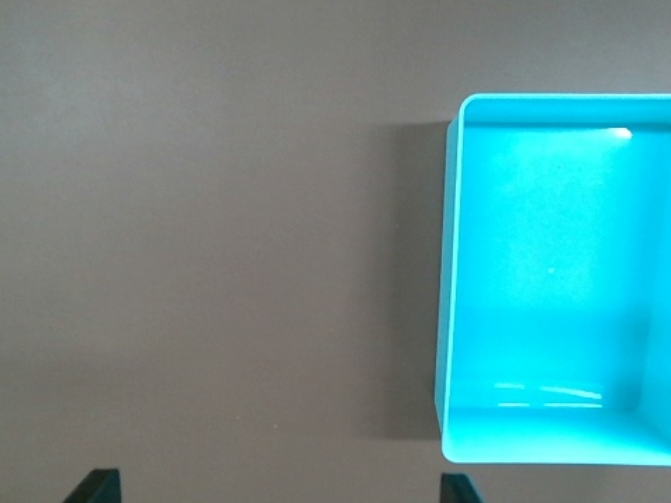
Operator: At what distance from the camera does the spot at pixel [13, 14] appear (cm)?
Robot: about 53.5 centimetres
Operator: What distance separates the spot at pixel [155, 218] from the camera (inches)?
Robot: about 22.0 inches
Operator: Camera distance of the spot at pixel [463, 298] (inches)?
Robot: about 22.4 inches
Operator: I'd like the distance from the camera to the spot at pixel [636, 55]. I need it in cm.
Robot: about 53.6 centimetres
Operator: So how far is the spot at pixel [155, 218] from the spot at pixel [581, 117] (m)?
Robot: about 0.424 metres
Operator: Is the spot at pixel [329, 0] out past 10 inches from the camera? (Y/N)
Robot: Y
